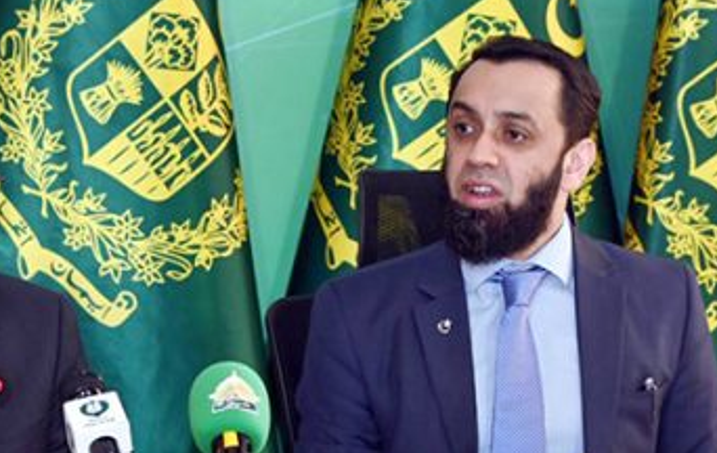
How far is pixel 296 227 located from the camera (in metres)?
5.36

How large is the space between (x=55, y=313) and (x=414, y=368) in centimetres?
69

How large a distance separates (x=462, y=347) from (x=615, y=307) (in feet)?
1.02

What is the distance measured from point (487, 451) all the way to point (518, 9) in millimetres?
1643

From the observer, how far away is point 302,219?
5365 mm

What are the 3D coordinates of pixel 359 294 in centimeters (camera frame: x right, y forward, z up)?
(0, 386, -13)

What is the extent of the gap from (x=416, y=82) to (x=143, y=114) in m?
0.70

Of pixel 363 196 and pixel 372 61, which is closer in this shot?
pixel 363 196

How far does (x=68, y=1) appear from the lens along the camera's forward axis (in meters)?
4.78

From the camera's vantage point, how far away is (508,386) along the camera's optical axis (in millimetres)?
3730

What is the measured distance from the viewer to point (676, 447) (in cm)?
385

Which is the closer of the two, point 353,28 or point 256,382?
point 256,382

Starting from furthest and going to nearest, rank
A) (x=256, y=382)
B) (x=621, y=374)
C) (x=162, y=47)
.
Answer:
(x=162, y=47) > (x=621, y=374) > (x=256, y=382)

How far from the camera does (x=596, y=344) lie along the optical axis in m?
3.79

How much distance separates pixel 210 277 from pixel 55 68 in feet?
2.07

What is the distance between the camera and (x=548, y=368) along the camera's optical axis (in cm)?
379

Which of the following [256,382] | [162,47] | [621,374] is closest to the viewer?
[256,382]

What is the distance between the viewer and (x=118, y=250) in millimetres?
4800

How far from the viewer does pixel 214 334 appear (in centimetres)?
483

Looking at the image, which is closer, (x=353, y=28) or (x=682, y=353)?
(x=682, y=353)

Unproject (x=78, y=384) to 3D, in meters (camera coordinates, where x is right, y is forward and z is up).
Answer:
(-0.39, 2.73, -0.22)

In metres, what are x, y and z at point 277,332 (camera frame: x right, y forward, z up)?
(-0.16, 3.94, -0.21)

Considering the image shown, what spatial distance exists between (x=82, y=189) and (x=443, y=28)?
100 centimetres
